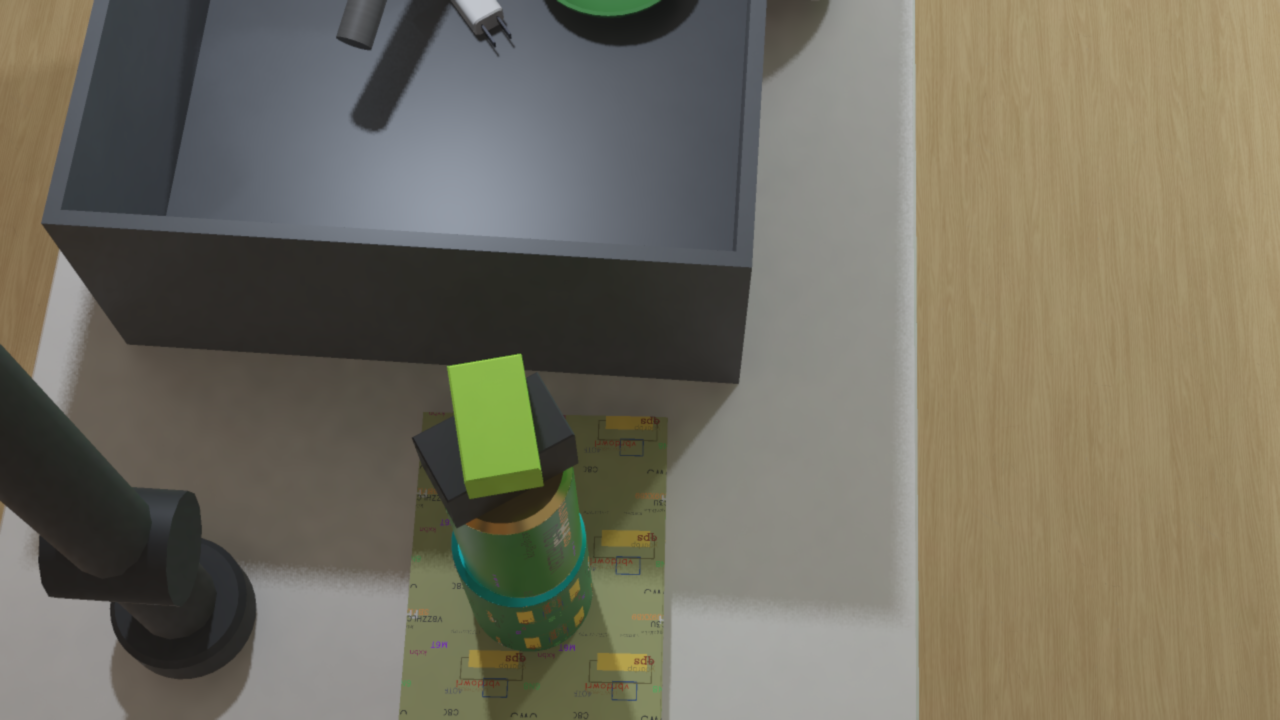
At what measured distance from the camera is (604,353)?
107.7 centimetres

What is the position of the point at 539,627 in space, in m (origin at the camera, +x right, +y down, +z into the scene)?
(-0.057, 0.151, 0.972)

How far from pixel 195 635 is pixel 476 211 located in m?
0.335

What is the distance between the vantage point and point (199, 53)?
1.206m

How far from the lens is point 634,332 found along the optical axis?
3.423 feet

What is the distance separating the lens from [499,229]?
1.149 meters

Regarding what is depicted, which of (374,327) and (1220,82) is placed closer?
(374,327)

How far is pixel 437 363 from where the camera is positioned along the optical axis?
1112 mm

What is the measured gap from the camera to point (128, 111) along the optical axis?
3.508 ft

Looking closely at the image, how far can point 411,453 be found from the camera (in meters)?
1.090

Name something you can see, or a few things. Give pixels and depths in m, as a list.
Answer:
- block [494,426]: 0.766 m

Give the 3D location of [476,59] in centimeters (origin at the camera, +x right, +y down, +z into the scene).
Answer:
(-11.4, -21.0, 120.2)

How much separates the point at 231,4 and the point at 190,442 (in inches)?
13.03

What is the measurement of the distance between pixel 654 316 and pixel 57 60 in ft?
4.602

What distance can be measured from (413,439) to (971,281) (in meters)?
1.338

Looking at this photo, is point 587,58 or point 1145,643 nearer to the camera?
point 587,58

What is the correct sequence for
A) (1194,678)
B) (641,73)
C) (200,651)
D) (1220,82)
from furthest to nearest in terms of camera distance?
(1220,82) > (1194,678) > (641,73) > (200,651)

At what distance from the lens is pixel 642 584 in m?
1.040
